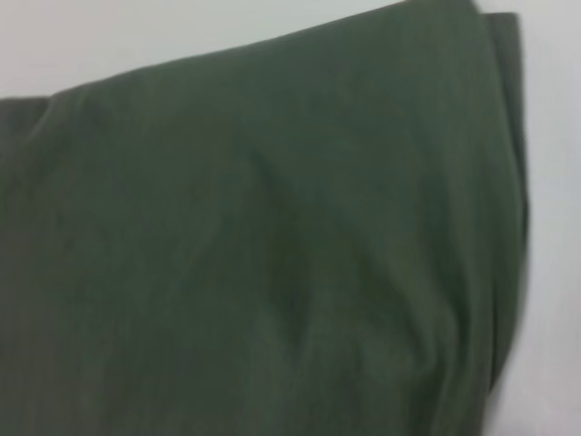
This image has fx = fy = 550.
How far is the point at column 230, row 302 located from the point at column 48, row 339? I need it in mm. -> 103mm.
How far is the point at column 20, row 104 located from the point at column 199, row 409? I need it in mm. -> 239mm.
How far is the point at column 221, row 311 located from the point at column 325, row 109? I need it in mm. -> 108mm.
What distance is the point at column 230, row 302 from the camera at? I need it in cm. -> 25.2cm.
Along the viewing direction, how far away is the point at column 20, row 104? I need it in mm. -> 359mm.
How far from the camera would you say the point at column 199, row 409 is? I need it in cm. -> 24.0cm.
